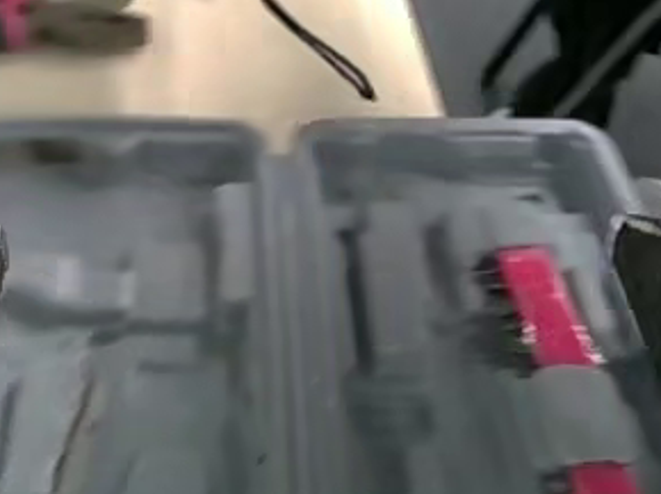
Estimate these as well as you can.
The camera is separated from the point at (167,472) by 23.9 cm.
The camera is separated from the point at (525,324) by 27.7 cm.
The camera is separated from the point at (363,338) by 27.1 cm.
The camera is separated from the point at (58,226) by 29.3 cm.
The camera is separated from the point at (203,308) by 27.5 cm.
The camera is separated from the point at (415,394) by 26.4 cm.
